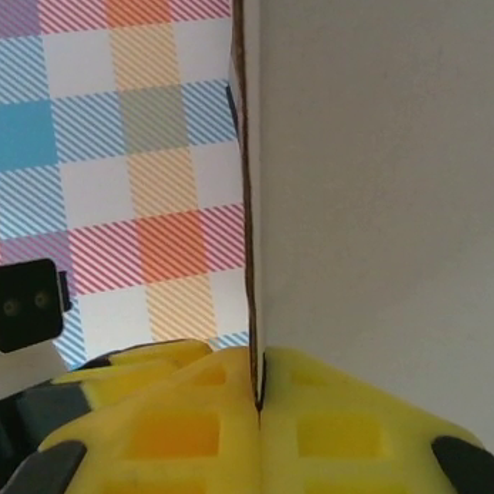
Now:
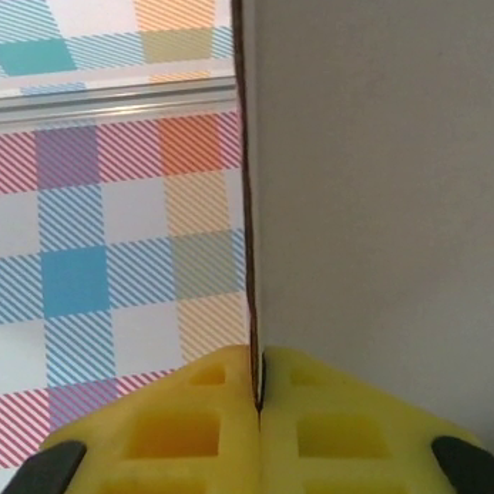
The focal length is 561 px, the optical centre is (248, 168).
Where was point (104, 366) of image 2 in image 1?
[55, 219]
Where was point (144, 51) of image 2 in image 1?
out of view
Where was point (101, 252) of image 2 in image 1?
[46, 107]
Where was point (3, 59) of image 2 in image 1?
out of view
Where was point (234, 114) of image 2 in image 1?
out of view
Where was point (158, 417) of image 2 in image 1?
on the gripper
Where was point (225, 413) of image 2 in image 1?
on the gripper
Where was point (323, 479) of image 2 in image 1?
on the gripper
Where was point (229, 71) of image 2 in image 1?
out of view
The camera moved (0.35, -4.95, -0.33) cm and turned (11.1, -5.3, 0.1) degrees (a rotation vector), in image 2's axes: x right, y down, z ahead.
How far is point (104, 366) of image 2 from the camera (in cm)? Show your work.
Same point in image 1: (55, 219)
Lens distortion: small
With the camera's turn undone = (55, 219) rotated by (-11.1, 5.3, -0.1) degrees = (106, 329)
Shift in y = 329 - 366 = -37 px
Pixels from centre = 329 - 168 = 161 px
Depth = (focal length * move down - pixels from centre * move ahead) / shift = (561 * (-4.95) - 161 * (-0.33)) / (-37) = (-2776.95 - (-53.13)) / (-37) = -2723.82 / (-37) = 73.6 cm
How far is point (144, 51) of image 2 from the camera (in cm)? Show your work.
Same point in image 1: out of view, so can't triangulate
Depth: about 70.3 cm
